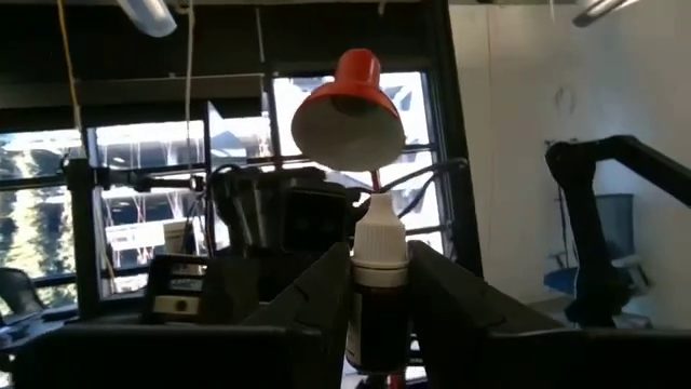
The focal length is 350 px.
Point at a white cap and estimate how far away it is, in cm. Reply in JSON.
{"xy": [380, 228], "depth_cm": 9.3}
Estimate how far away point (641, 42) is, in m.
2.806
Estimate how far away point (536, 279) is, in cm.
288.4
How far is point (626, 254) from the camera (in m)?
2.719
